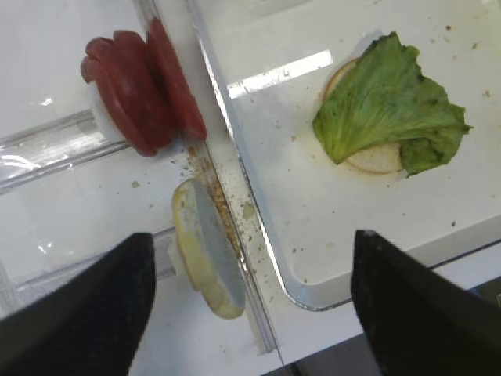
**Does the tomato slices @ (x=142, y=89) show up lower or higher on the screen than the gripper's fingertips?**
higher

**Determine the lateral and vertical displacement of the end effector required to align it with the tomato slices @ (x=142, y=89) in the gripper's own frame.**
left 6.7 cm, up 3.0 cm

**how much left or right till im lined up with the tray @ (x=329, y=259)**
right 6.2 cm

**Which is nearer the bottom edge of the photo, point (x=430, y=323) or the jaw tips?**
point (x=430, y=323)

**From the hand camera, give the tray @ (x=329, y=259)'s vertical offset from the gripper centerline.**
down 10.7 cm

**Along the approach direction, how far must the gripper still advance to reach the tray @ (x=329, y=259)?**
around 15.4 cm

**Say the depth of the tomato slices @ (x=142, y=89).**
around 23.6 cm

